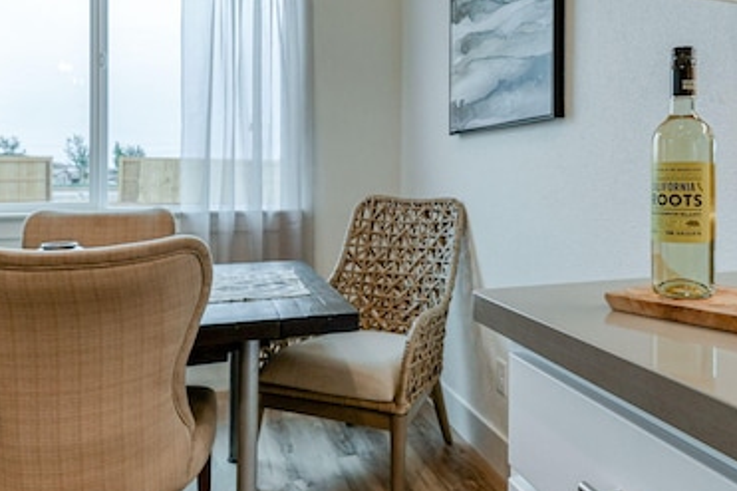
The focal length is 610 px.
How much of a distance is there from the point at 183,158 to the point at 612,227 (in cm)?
216

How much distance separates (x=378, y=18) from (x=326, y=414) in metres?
2.12

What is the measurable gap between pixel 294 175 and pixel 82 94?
40.7 inches

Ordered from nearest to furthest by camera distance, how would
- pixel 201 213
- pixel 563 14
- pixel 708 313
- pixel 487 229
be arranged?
pixel 708 313 → pixel 563 14 → pixel 487 229 → pixel 201 213

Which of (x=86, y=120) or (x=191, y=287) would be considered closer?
(x=191, y=287)

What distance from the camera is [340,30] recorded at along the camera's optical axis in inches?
125

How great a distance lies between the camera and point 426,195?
295cm

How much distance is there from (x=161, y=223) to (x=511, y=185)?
1.32 meters

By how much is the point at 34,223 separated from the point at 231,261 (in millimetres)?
866

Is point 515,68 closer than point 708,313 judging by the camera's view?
No

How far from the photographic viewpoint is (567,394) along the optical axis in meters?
0.72

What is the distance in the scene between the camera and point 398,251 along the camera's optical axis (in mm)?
2599

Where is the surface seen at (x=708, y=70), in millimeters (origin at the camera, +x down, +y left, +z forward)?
(-364, -710, 1151)

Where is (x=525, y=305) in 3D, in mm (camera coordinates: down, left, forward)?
(81, -218, 825)

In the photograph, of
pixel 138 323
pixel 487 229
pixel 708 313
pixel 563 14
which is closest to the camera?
pixel 708 313

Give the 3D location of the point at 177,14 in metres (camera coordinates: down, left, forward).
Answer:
(-1.14, 0.92, 3.09)

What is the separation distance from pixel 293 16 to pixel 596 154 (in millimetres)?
1983

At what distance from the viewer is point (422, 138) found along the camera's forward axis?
299 cm

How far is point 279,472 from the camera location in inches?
92.4

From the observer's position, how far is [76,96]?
10.1ft

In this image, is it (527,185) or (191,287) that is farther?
(527,185)

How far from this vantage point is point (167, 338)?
137cm

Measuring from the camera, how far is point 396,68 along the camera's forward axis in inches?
129
